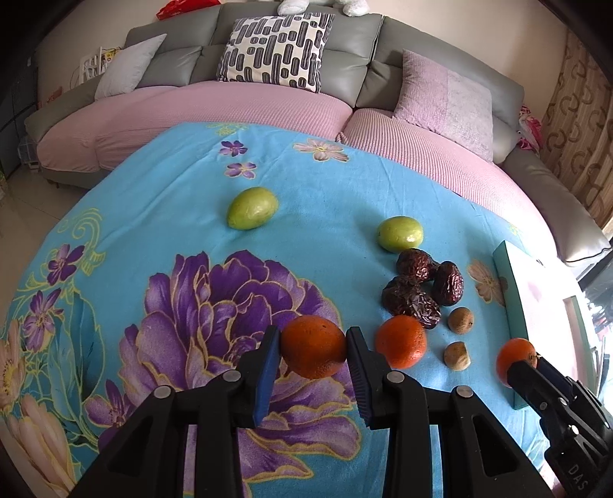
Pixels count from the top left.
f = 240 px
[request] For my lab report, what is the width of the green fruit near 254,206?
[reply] 4.9 centimeters.
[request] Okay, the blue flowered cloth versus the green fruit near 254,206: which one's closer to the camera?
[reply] The blue flowered cloth.
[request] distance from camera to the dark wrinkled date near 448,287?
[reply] 18.7 centimeters.
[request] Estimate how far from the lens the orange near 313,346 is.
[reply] 10.7 centimeters.
